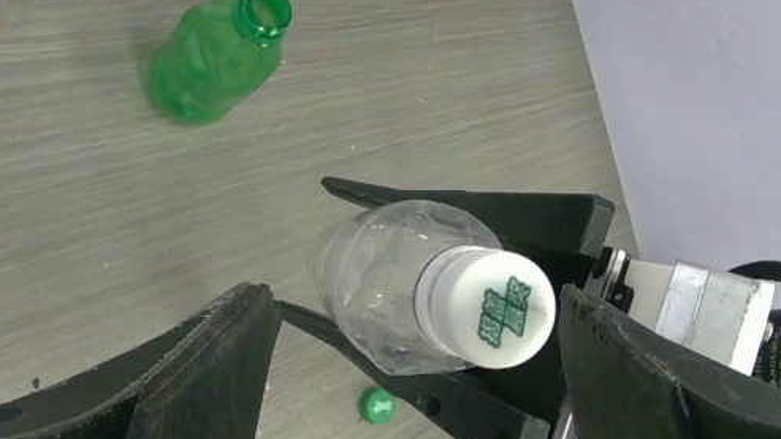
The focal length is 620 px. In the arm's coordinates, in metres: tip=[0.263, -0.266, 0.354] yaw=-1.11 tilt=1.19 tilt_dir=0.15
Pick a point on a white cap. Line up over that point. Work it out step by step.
White cap: pixel (491, 308)
Spot straight below the gripper: (108, 335)
Offset right in the picture: about 0.021 m
Offset up in the picture: about -0.001 m
Picture right, in the arm's axes = (cos(yaw), sin(yaw)) = (cos(-1.11), sin(-1.11)) = (0.445, -0.896)
Picture up, in the arm's axes = (-sin(yaw), cos(yaw)) = (0.896, 0.445)
Move = offset right * picture right + offset up * picture up = 0.021 * (0.445, -0.896) + (-0.001) * (0.896, 0.445) = (0.008, -0.019) m
New position = tip + move = (0.263, -0.266) + (0.008, -0.019) = (0.271, -0.285) m
Distance to move = sqrt(0.008^2 + (-0.019)^2) = 0.021 m
Lined up before moving (within 0.02 m)? 0.021 >= 0.02, so no
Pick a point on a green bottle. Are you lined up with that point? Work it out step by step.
Green bottle: pixel (208, 72)
Spot straight below the gripper: (108, 335)
Offset right in the picture: about 0.021 m
Offset up in the picture: about 0.154 m
Picture right, in the arm's axes = (cos(yaw), sin(yaw)) = (cos(-1.11), sin(-1.11)) = (0.445, -0.896)
Picture up, in the arm's axes = (-sin(yaw), cos(yaw)) = (0.896, 0.445)
Move = offset right * picture right + offset up * picture up = 0.021 * (0.445, -0.896) + 0.154 * (0.896, 0.445) = (0.147, 0.050) m
New position = tip + move = (0.263, -0.266) + (0.147, 0.050) = (0.410, -0.216) m
Distance to move = sqrt(0.147^2 + 0.050^2) = 0.155 m
Lined up (within 0.02 m)? 0.155 >= 0.02, so no
